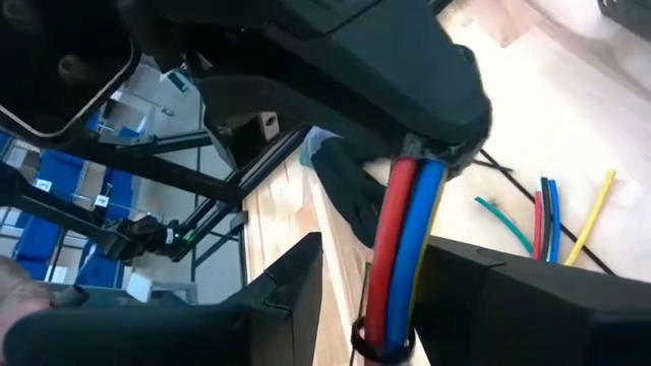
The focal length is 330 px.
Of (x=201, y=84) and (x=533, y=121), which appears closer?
(x=201, y=84)

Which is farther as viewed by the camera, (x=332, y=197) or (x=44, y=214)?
(x=44, y=214)

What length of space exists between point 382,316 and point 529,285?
0.102 feet

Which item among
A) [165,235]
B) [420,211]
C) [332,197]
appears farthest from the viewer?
[165,235]

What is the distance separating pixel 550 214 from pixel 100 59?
0.316 meters

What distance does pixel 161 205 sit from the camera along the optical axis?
3177 mm

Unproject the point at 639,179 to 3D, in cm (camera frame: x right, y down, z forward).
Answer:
(23.3, -0.4, 24.2)

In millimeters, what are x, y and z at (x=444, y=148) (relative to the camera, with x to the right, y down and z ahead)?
(26, -8, 73)

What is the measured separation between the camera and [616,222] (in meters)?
0.243

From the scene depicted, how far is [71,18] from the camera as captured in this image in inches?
3.59

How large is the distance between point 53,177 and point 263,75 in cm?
400.2

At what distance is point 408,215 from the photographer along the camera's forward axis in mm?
73

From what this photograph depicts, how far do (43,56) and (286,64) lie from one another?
0.217ft

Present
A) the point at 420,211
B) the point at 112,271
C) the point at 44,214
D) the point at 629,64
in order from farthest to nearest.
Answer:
the point at 112,271 → the point at 44,214 → the point at 629,64 → the point at 420,211

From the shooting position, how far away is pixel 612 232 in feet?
0.797

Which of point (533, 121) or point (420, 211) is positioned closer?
point (420, 211)

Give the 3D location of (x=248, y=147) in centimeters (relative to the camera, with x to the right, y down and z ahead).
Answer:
(-3.9, -1.9, 16.7)

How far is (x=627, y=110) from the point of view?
26.0cm

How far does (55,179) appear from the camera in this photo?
3.133 m

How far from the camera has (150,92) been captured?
3732mm

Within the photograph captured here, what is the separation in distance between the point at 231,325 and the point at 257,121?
0.437 feet

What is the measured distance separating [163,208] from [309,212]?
3.048 metres

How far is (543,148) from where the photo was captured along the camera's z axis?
0.295 m
